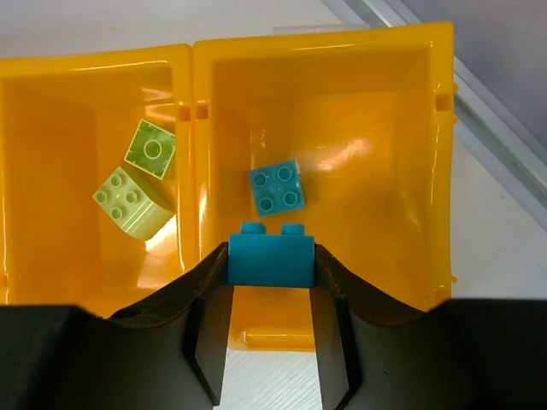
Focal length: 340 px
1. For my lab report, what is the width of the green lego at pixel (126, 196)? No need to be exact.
3 centimetres
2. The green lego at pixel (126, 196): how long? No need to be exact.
5 centimetres
